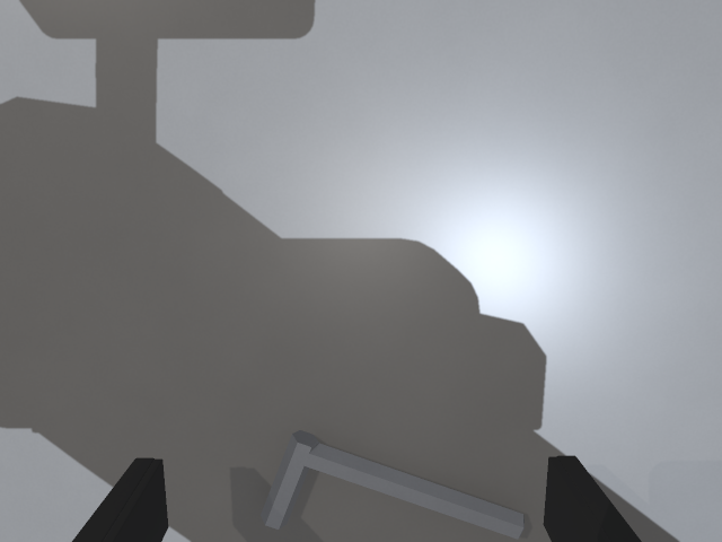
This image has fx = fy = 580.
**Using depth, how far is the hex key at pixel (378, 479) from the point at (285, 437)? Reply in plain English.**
32 mm

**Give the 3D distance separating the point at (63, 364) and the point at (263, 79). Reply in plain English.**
The distance is about 106 mm.

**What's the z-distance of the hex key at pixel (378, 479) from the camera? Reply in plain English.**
Estimated at 179 mm.

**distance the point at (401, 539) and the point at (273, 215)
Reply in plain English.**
roughly 114 mm

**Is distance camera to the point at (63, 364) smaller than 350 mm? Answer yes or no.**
yes

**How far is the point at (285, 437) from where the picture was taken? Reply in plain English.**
I'd say 184 mm.

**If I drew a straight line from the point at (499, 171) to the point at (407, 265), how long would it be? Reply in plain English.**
Around 38 mm.

